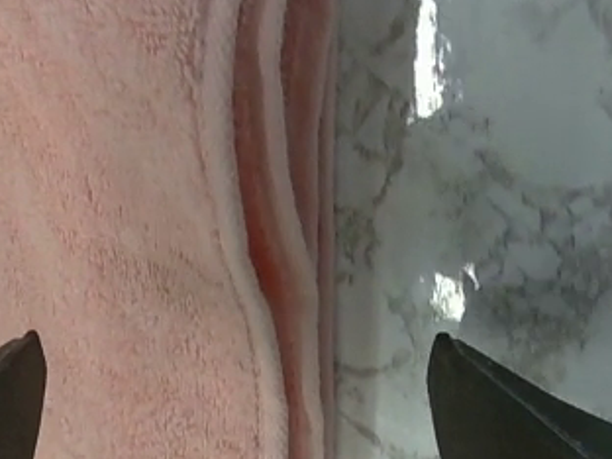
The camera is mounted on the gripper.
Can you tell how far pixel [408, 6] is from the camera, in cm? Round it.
14 cm
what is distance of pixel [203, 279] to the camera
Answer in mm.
154 mm
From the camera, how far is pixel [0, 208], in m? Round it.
0.18 m
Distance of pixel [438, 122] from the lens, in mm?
146 mm
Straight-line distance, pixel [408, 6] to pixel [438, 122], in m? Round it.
0.02 m
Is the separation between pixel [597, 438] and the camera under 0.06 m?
no
